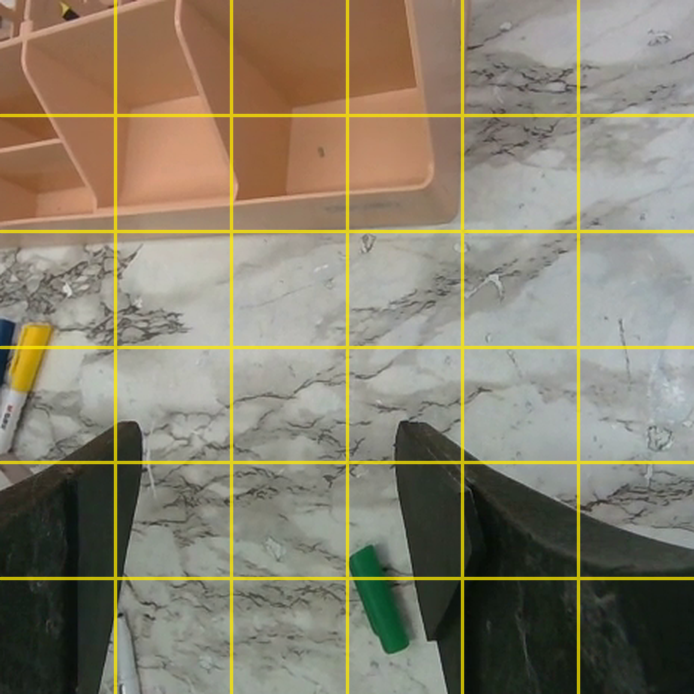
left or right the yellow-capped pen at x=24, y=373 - left
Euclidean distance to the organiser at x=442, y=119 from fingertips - 13.8 cm
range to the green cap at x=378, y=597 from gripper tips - 12.2 cm
